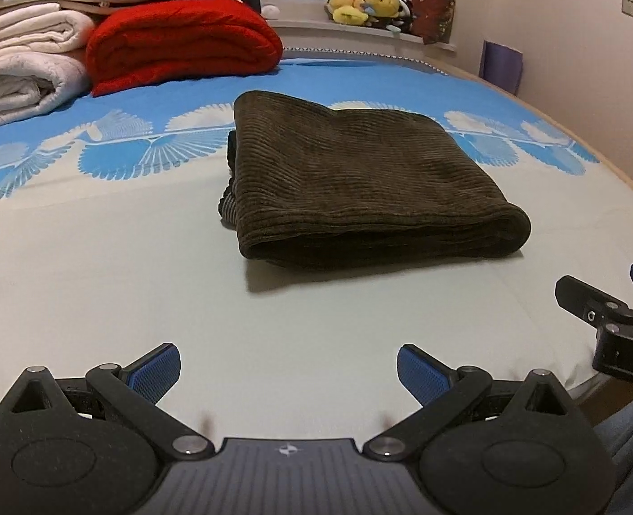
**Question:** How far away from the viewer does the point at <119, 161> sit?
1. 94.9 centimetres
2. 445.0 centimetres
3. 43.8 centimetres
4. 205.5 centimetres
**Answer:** 3

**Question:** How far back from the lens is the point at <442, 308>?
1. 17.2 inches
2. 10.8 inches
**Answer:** 2

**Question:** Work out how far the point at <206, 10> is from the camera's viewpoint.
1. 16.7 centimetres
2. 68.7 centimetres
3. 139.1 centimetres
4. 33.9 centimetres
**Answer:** 2

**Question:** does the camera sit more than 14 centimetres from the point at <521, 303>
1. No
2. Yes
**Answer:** 2

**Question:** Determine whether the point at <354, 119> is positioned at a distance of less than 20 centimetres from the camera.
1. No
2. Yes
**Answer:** 1

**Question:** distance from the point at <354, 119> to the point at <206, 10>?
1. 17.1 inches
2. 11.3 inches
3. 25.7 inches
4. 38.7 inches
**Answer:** 3

